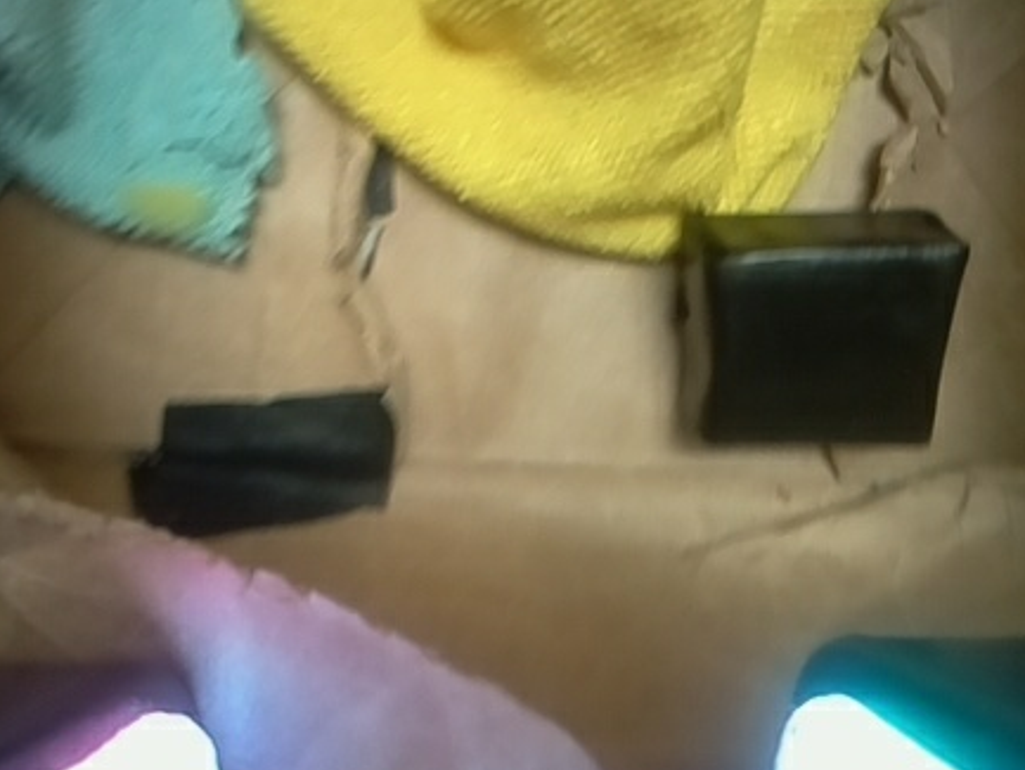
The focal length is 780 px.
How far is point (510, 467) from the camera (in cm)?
16.3
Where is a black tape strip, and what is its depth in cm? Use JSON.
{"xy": [261, 458], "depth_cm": 15.5}
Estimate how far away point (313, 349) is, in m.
0.153
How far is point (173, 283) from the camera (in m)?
0.149
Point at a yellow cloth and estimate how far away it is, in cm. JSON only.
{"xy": [557, 24], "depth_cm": 11.9}
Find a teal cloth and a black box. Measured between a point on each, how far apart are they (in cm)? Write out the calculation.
Teal cloth: at (86, 72), depth ≈ 13.6 cm
Black box: at (829, 323), depth ≈ 13.5 cm
Offset across the image ≈ 13.9 cm
Depth offset = 13.6 − 13.5 = 0.1 cm
Straight-line distance = √(offset across the image² + depth offset²) = √(13.9² + 0.1²) = 13.9 cm
